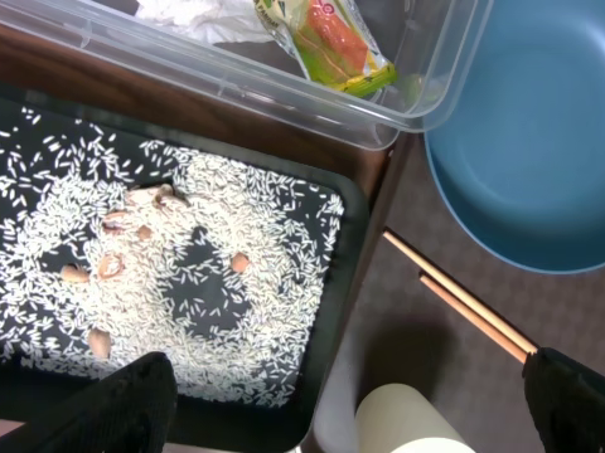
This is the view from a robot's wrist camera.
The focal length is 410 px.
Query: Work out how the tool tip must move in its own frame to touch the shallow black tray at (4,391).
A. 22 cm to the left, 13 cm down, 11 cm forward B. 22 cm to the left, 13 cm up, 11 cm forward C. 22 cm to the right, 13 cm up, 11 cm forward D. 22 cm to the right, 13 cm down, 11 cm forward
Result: A
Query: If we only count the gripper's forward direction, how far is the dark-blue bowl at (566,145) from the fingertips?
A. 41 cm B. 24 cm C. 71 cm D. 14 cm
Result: B
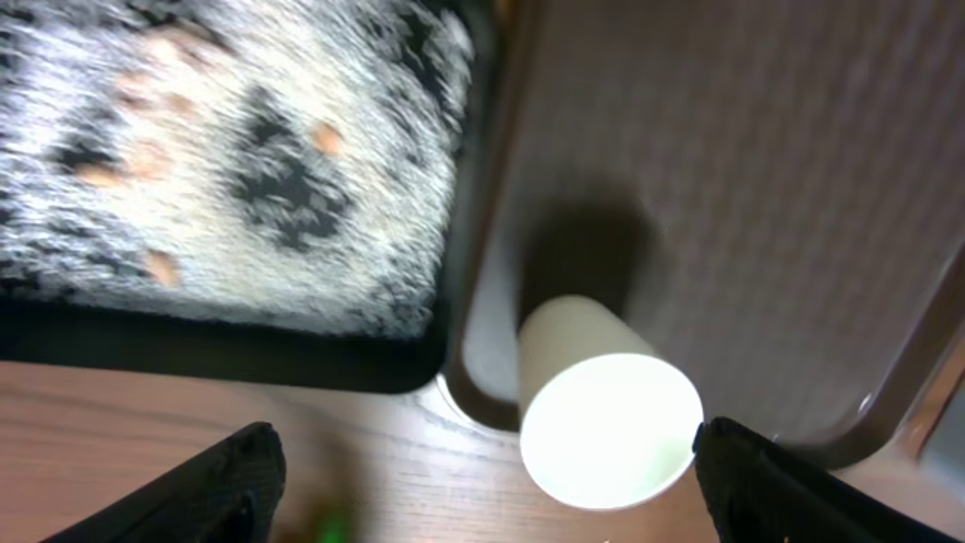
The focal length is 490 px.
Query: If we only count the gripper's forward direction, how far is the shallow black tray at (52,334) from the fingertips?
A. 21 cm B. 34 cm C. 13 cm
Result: C
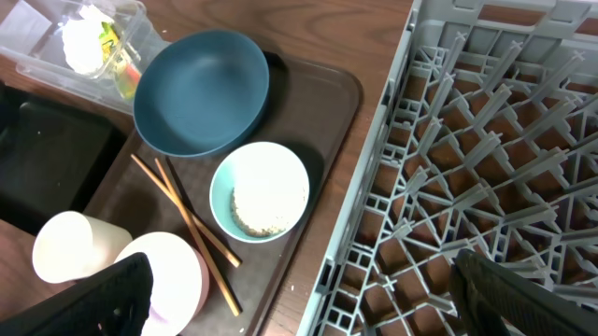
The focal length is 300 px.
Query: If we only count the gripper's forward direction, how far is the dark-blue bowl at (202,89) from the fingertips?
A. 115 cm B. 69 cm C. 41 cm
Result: C
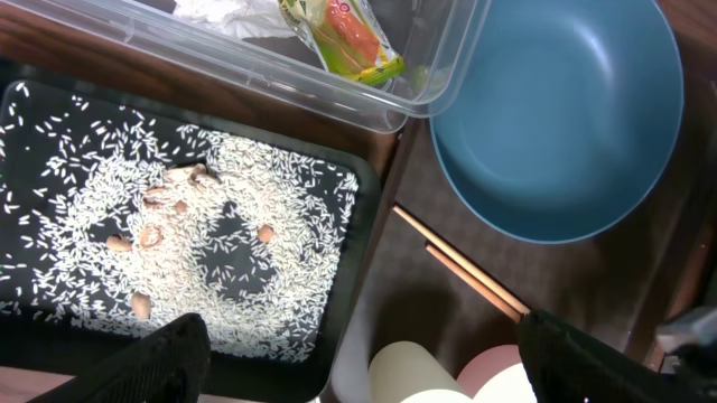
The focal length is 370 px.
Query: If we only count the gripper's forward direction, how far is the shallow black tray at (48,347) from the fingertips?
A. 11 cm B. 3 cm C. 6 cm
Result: A
